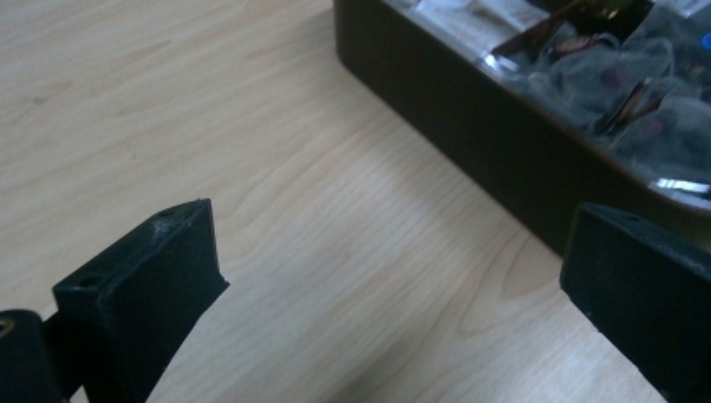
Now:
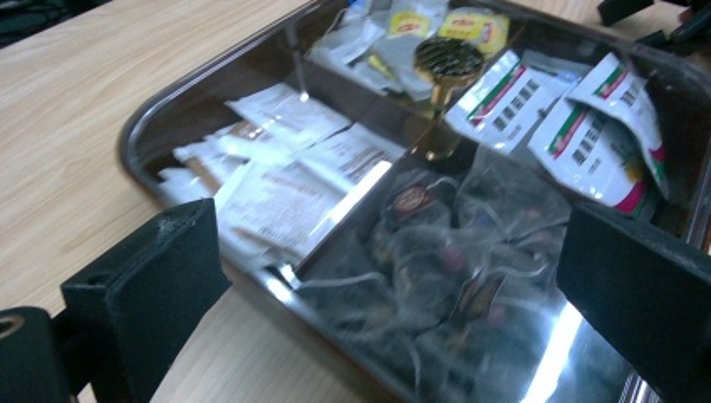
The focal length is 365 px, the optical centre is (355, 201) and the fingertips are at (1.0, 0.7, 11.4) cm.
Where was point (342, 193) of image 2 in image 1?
[513, 28]
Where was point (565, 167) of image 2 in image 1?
out of view
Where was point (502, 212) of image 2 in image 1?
[673, 51]
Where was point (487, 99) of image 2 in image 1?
out of view
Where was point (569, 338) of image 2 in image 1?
out of view
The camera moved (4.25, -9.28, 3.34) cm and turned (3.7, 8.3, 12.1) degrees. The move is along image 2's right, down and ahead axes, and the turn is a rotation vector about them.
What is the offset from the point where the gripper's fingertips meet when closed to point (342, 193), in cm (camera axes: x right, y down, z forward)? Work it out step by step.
In image 1: (513, 28)
Lens distortion: small
Corrected for the turn = (513, 28) rotated by (-3.7, -8.3, -12.1) degrees = (417, 41)
Disparity in y = 41 − 193 = -152 px
Pixels from centre = 41 − 201 = -160 px
Depth = (focal length × move down − pixels from centre × move ahead) ÷ disparity = (365 × (-9.28) − (-160) × 3.34) ÷ (-152) = (-3387.2 − (-534.4)) ÷ (-152) = -2852.8 ÷ (-152) = 18.8 cm
Right of the camera = (x − centre x) × depth ÷ focal length = (342 − 355) × 18.8 ÷ 365 = -0.7 cm
Down from the camera = (y − centre y) × depth ÷ focal length = (193 − 201) × 18.8 ÷ 365 = -0.4 cm
From the fingertips = (right, down, depth) − fingertips = (-0.7, -0.4, 18.8) − (1.0, 0.7, 11.4) = (-1.7, -1.1, 7.4) cm
Would the fingertips close on that exact spot? no
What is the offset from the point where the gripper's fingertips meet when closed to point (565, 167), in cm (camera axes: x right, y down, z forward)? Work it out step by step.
In image 1: out of view, so can't triangulate
Depth by eye ≈ 17.7 cm
Right of the camera = (x − centre x) × depth ÷ focal length = (565 − 355) × 17.7 ÷ 365 = 10.2 cm
Down from the camera = (y − centre y) × depth ÷ focal length = (167 − 201) × 17.7 ÷ 365 = -1.6 cm
From the fingertips = (right, down, depth) − fingertips = (10.2, -1.6, 17.7) − (1.0, 0.7, 11.4) = (9.2, -2.3, 6.3) cm
Would the fingertips close on that exact spot? no
